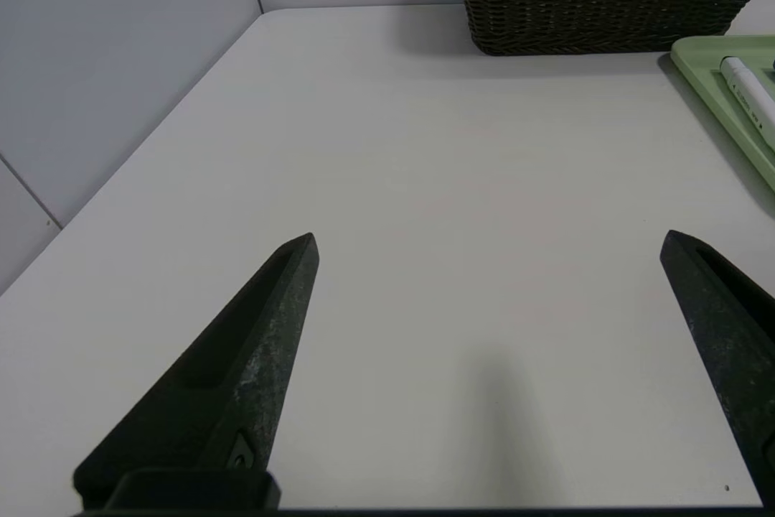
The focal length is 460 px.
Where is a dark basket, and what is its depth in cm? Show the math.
Position in the image: (519, 27)
Endpoints: (469, 27), (727, 27)
Size in the image = 727 − 469 = 258 px
Actual size ≈ 23.2 cm
Depth = focal length × actual size ÷ size in the image = 460 × 23.2 ÷ 258 = 41.4 cm
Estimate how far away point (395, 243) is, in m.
0.264
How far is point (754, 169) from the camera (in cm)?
30.1
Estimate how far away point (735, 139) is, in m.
0.319
